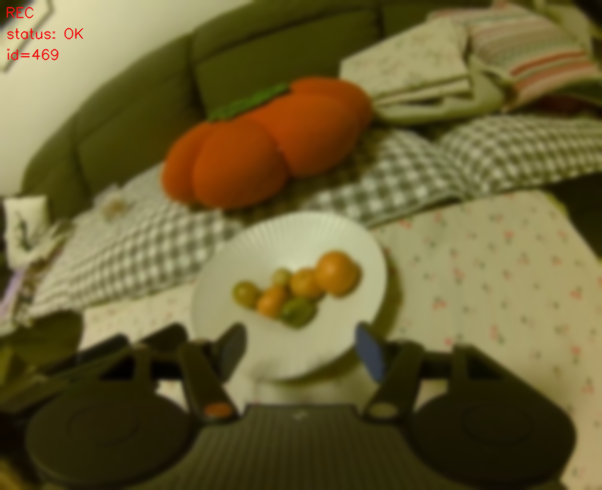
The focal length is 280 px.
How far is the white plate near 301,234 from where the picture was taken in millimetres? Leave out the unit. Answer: 335
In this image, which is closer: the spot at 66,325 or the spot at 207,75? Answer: spot at 66,325
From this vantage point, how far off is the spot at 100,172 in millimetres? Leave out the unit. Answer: 797
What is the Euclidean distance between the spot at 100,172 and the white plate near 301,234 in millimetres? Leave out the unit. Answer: 916
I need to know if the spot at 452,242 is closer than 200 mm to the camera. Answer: No.
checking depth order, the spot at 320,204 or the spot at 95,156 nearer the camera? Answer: spot at 320,204
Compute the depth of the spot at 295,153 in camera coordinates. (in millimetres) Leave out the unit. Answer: 316
